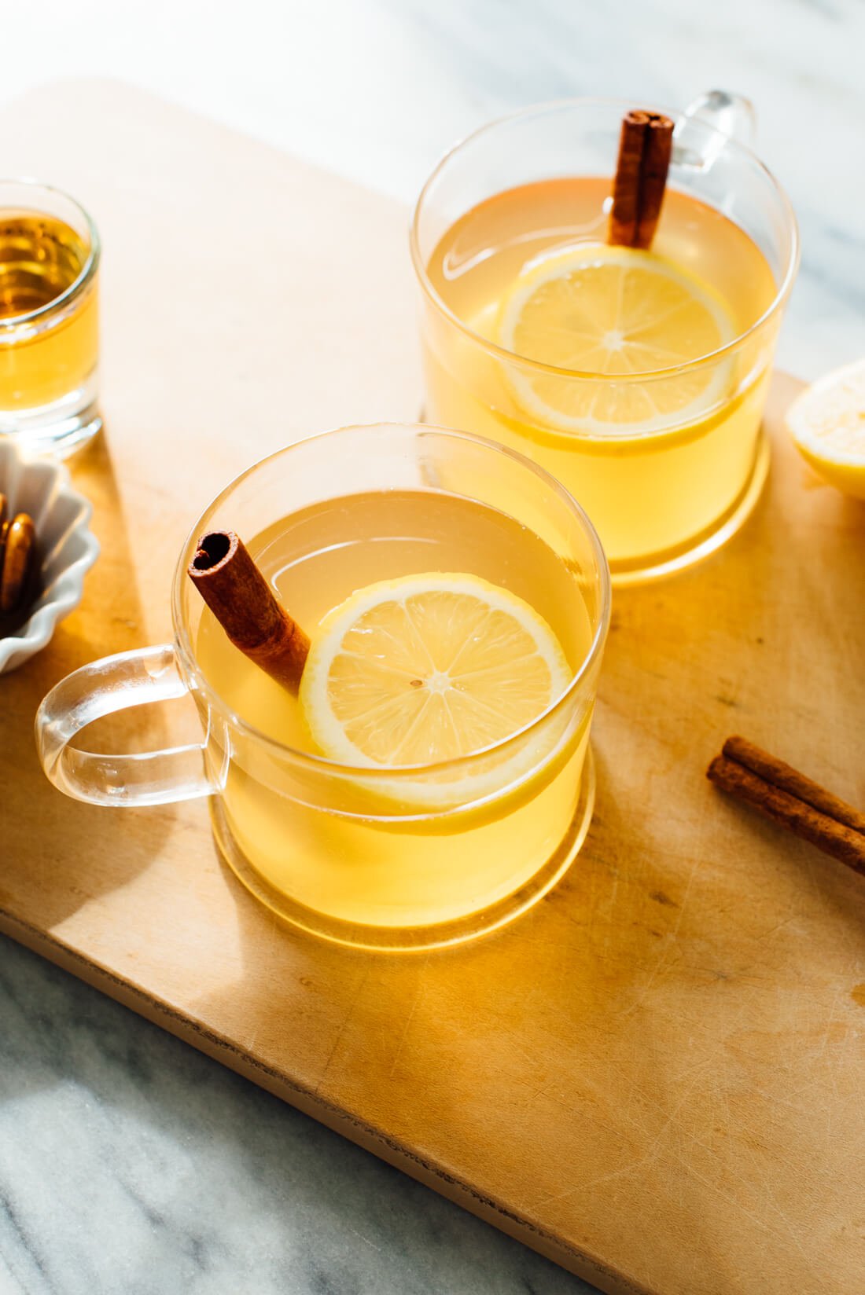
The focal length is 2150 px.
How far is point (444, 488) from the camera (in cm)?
50.7
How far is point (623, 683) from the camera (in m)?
0.527
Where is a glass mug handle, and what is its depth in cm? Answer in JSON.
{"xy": [109, 699], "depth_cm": 45.3}
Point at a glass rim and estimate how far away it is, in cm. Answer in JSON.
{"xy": [405, 768], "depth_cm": 42.4}
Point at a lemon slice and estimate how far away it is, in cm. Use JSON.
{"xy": [427, 669], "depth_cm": 47.7}
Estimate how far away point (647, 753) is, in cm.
51.5
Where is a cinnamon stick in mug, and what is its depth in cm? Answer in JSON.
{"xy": [248, 607], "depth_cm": 44.5}
